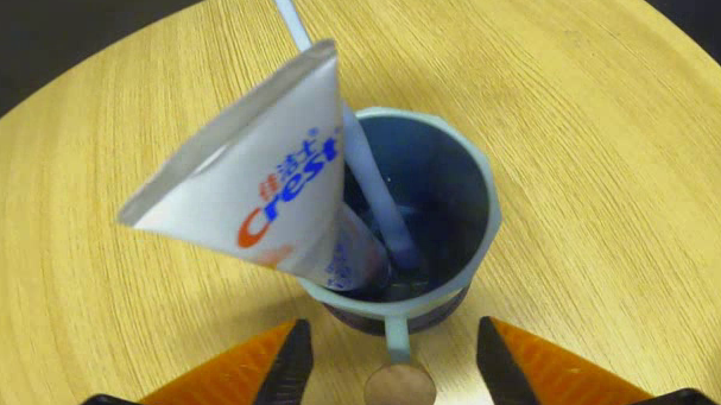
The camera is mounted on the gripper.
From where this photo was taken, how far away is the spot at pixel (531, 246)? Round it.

Roughly 0.22m

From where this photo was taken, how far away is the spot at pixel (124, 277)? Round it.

Roughly 0.23m

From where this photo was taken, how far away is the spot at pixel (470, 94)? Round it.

Roughly 0.26m

